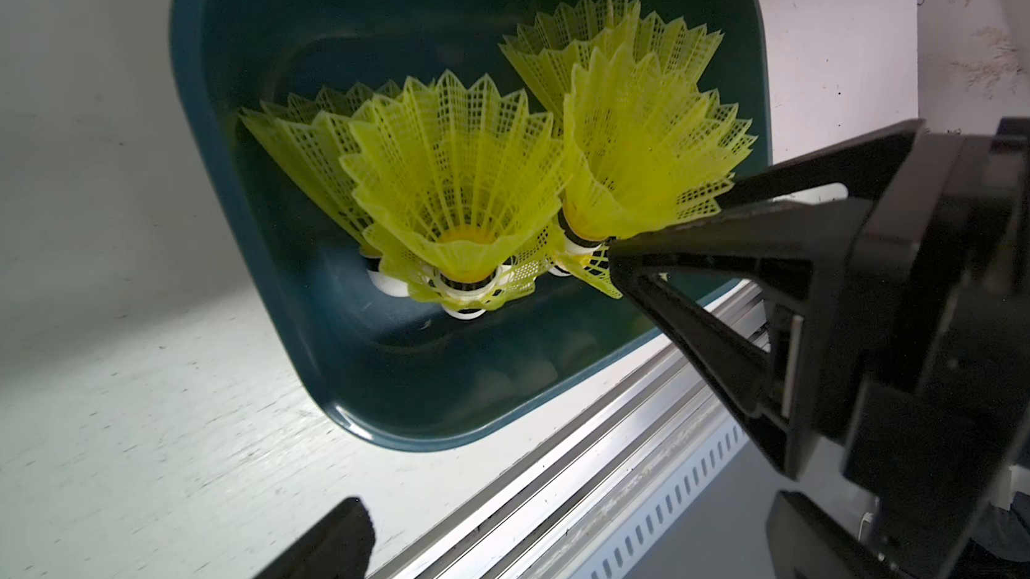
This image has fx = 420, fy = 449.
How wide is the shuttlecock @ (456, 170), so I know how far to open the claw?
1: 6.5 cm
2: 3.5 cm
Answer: 1
